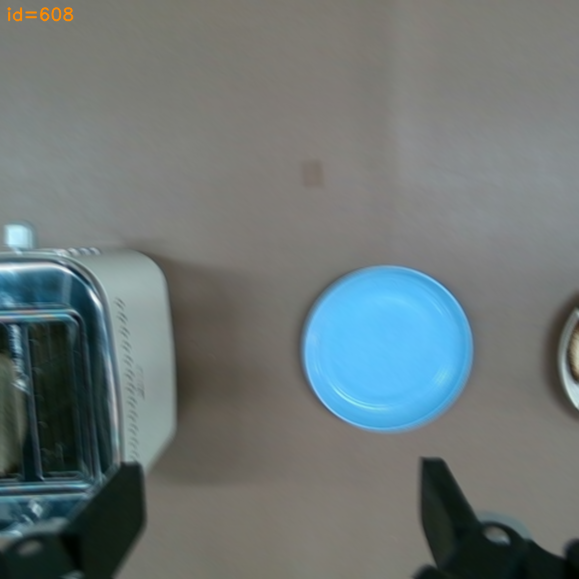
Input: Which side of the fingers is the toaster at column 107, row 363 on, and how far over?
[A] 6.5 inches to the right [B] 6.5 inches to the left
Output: B
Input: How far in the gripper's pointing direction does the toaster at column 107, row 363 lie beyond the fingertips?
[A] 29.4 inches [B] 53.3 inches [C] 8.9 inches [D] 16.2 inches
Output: C
